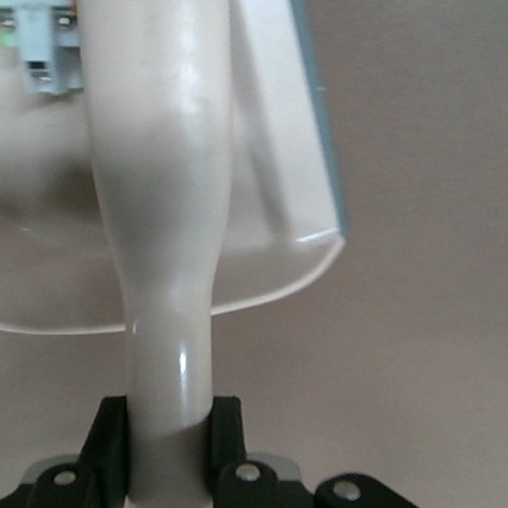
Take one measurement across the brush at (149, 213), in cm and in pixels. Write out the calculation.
Physical size ~ 3.4 cm
Endpoints: (102, 217), (228, 208)
Size in pixels = sqrt((228 - 102)**2 + (217 - 208)**2) = 126 px
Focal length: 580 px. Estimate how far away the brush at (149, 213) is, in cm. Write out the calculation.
Distance = focal length * physical size / size in pixels = 580 * 3.4 / 126 = 15.7 cm
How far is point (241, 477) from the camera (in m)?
0.12
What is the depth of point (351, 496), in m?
0.11
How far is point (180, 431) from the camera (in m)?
0.15
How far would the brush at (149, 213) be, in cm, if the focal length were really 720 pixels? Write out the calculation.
Distance = focal length * physical size / size in pixels = 720 * 3.4 / 126 = 19.4 cm
